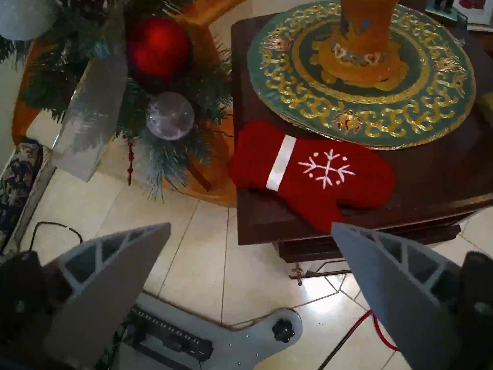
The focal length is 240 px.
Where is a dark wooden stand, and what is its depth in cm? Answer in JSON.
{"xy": [415, 193], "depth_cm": 17.7}
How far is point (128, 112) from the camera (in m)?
0.279
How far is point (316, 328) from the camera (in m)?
0.679
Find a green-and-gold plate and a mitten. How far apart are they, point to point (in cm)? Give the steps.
Green-and-gold plate: at (280, 91), depth: about 24.2 cm
Mitten: at (311, 173), depth: about 17.7 cm
Gap across the image: about 8.4 cm
Depth gap = 24.2 - 17.7 = 6.5 cm
Total distance = sqrt(gap across the image^2 + depth gap^2) = sqrt(8.4^2 + 6.5^2) = 10.6 cm
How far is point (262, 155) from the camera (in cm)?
18.6
